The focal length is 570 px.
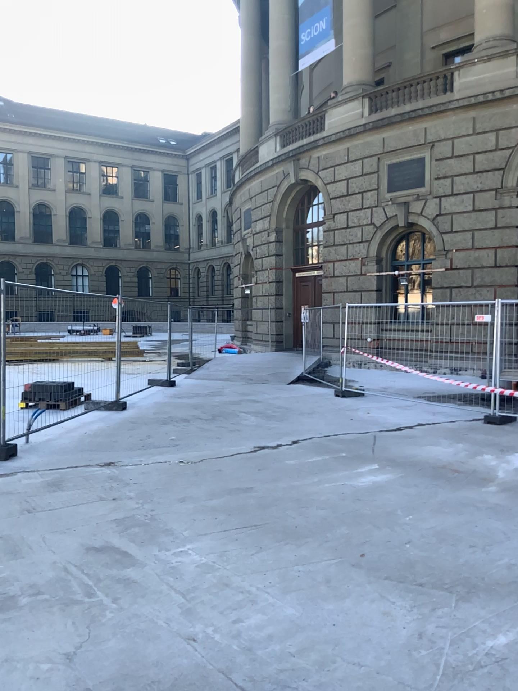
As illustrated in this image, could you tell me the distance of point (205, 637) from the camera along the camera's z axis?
2.75 metres

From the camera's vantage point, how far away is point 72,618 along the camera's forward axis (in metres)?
2.90

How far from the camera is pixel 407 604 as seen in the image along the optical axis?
3.11 meters

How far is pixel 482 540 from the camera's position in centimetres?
400

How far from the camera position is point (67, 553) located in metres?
3.68

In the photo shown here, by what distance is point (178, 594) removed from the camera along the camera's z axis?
10.4 feet

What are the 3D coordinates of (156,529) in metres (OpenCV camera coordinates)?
(-0.74, 1.40, 4.14)

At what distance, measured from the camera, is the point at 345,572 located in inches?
137

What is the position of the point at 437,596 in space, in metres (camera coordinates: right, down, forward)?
(1.01, 1.46, 3.20)

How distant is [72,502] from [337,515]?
2.16 metres

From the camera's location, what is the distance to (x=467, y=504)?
15.5 feet

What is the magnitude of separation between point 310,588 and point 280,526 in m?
0.99

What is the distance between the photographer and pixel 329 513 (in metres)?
4.55

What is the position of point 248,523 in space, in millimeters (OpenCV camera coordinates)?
(-73, 1406, 4285)
